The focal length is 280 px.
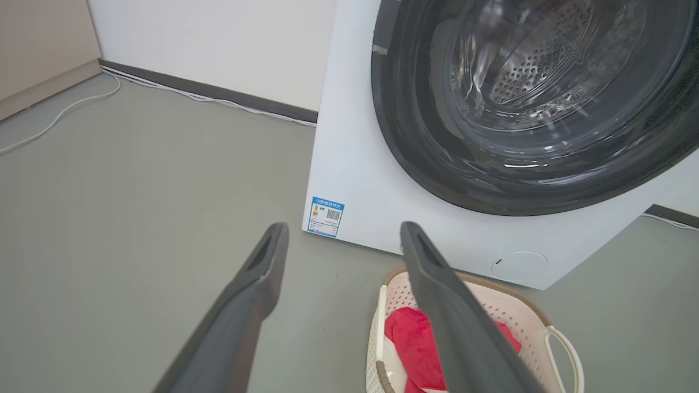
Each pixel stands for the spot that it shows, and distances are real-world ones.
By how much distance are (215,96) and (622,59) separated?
125.0 centimetres

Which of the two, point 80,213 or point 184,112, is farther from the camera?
point 184,112

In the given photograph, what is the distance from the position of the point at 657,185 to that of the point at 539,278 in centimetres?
30.8

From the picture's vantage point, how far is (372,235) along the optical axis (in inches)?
26.35

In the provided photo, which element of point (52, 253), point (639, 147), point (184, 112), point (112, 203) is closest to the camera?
point (639, 147)

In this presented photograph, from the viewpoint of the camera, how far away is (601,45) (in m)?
0.402

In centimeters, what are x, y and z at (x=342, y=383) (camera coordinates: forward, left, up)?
(47.7, 1.2, -32.5)

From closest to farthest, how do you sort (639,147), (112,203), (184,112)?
1. (639,147)
2. (112,203)
3. (184,112)

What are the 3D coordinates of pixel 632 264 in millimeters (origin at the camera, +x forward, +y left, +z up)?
(972, -1017, -245)

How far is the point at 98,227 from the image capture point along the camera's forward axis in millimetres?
604

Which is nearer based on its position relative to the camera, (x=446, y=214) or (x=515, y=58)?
(x=515, y=58)

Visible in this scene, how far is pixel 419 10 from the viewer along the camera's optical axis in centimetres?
36.8

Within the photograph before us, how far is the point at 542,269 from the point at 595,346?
283 mm

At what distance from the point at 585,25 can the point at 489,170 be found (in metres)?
0.237

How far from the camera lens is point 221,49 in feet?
3.450

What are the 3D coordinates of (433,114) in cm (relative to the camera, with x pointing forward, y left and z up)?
(45.9, -13.3, 13.1)

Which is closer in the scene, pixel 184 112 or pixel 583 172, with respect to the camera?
pixel 583 172

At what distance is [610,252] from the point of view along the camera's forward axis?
99.0cm

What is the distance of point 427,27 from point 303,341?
54.7cm

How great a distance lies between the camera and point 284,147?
1.018 metres

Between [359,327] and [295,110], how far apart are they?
2.978ft

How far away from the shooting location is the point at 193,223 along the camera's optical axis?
0.674 m

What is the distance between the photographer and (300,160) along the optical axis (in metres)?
0.977
